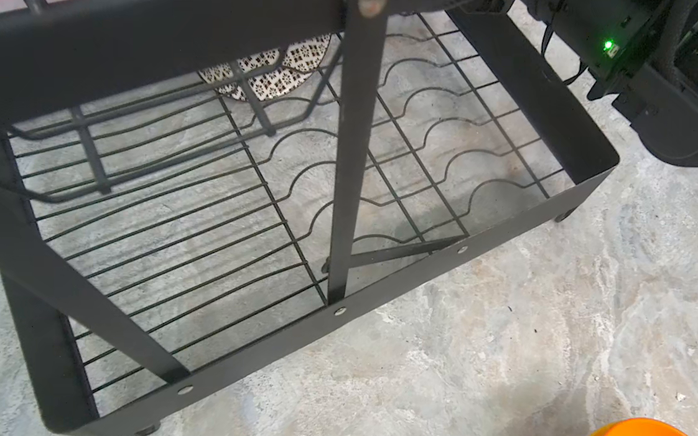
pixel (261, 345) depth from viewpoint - 23.8 centimeters.
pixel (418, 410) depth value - 28.7 centimeters.
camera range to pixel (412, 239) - 34.9 centimeters.
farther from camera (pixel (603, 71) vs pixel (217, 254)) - Pixel (217, 254).
